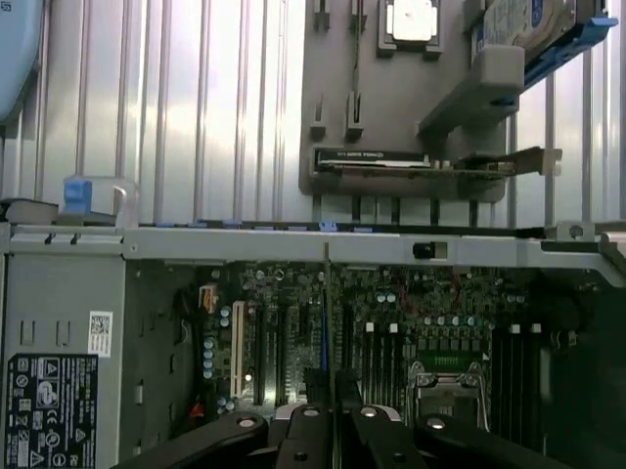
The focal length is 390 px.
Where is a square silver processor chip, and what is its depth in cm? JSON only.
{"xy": [414, 23], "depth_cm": 37.4}
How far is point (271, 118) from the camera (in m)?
0.39
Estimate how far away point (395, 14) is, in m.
0.37
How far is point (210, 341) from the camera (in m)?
0.35
